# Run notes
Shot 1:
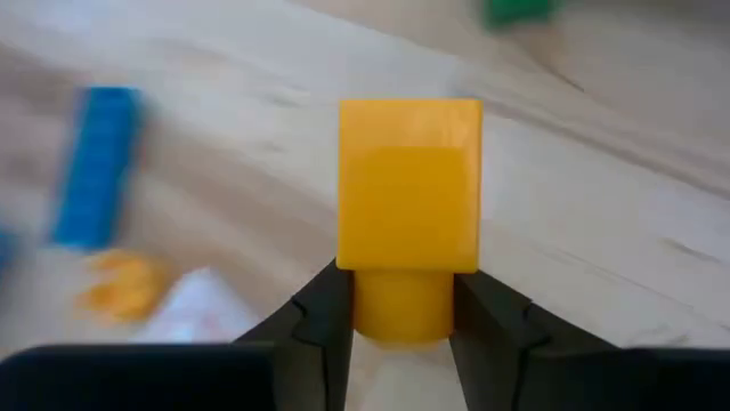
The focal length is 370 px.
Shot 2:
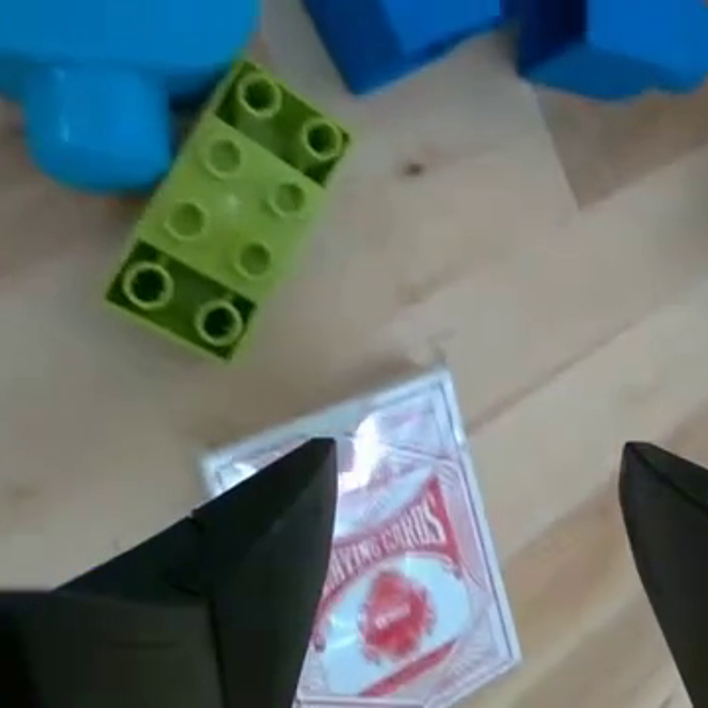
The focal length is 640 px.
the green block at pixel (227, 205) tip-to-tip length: 6 cm
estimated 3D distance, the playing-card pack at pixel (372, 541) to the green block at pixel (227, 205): 10 cm
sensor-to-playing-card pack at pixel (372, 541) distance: 18 cm
